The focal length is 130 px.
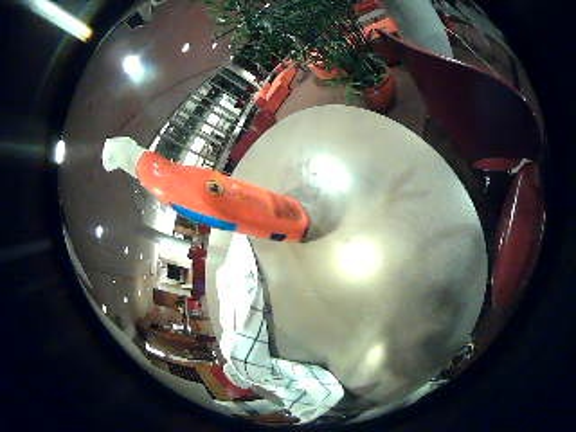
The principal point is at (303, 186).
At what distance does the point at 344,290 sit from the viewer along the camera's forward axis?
4.62 inches

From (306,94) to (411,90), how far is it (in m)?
2.314

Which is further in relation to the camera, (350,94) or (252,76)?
(252,76)

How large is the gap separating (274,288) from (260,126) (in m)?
0.890

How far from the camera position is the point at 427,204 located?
0.320 ft

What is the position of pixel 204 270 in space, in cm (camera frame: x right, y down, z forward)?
(-115.2, 100.4, 108.2)

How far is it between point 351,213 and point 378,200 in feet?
0.113

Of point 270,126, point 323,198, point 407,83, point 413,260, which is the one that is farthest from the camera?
point 407,83

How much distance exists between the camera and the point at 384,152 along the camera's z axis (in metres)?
0.149

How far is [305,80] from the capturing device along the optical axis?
338.0 cm

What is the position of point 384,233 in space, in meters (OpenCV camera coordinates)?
(0.077, 0.052, 0.118)

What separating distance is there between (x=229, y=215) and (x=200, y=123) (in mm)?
6285

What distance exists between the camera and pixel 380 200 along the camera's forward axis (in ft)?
0.436

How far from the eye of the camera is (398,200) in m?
0.119

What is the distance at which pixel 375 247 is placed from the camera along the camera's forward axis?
11.8 cm

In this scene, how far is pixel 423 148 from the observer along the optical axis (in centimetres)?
11.4

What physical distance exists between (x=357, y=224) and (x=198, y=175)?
0.595 ft

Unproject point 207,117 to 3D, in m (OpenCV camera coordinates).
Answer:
(-4.246, -2.715, 4.579)

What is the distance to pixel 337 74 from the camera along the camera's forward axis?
173.4 cm

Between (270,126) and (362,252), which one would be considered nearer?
(362,252)

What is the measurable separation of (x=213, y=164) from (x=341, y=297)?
20.079 feet

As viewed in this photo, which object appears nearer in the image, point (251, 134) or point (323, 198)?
point (323, 198)

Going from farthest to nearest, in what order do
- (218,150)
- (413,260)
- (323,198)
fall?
(218,150) > (323,198) > (413,260)
